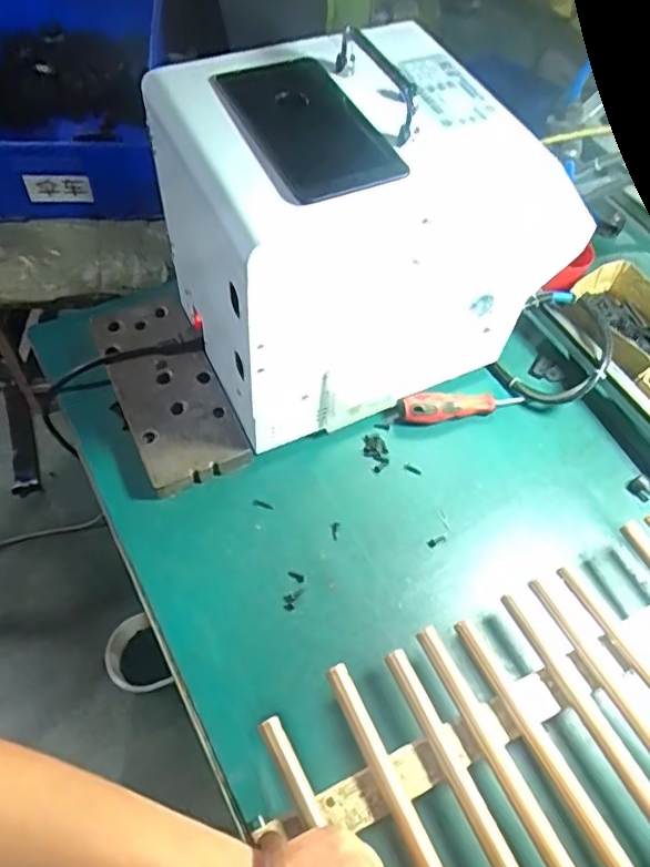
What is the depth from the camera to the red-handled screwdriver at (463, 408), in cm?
67.0
